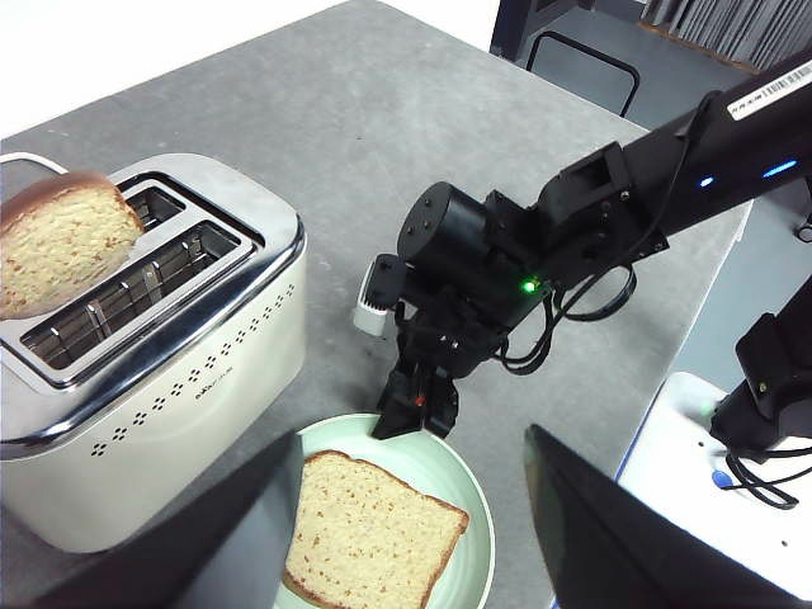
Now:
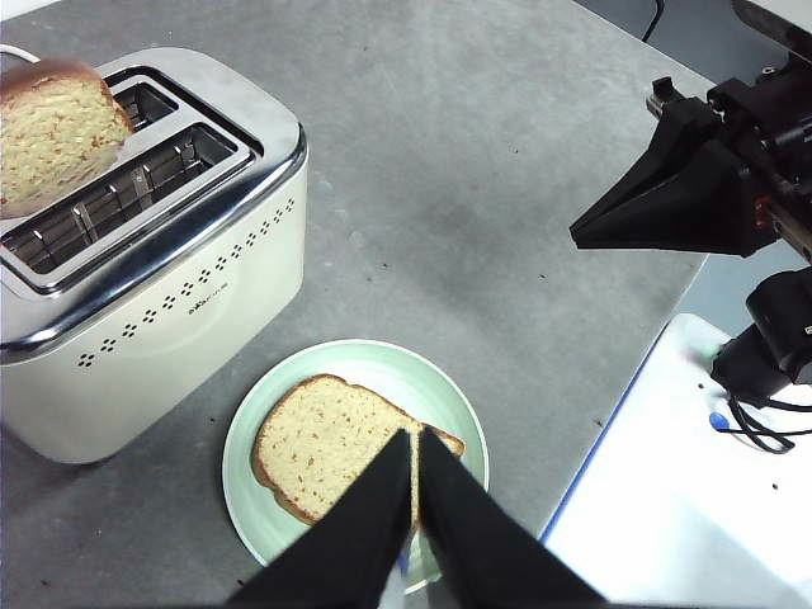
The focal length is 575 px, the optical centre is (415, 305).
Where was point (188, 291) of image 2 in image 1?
[195, 377]
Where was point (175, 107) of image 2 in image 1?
[183, 207]
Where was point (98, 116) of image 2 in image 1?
[112, 219]
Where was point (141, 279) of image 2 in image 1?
[151, 370]
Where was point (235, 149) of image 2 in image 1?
[238, 242]
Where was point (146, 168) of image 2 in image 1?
[156, 264]
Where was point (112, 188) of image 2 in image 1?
[124, 284]
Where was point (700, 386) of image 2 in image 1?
[701, 444]
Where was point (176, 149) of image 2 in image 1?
[184, 244]
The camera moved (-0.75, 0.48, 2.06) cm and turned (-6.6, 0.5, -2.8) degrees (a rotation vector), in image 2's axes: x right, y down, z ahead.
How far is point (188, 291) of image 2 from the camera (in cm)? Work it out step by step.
In image 1: (195, 377)
Lens distortion: small
With the camera's turn undone = (195, 377) rotated by (6.6, -0.5, 2.8) degrees = (189, 300)
Parallax in y = 300 - 291 = 9 px, too small to triangulate
Estimated depth: about 35.4 cm
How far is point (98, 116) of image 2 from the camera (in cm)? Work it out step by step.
In image 1: (112, 219)
Lens distortion: small
With the camera's turn undone = (112, 219) rotated by (6.6, -0.5, 2.8) degrees = (104, 134)
Parallax in y = 134 - 116 = 18 px
Pixels from centre = 134 - 305 = -171 px
Depth = (focal length * move down - pixels from centre * move ahead) / parallax = (575 * 0.48 - (-171) * 2.06) / 18 = (276 - (-352.26)) / 18 = 628.26 / 18 = 34.9 cm
